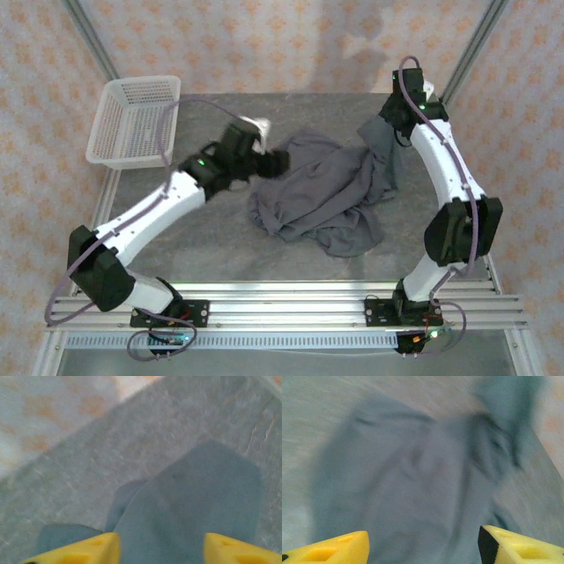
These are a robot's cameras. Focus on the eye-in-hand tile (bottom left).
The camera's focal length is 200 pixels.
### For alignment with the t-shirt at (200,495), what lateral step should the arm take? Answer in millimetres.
63 right

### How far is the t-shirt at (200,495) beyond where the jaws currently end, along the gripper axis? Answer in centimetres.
20.2

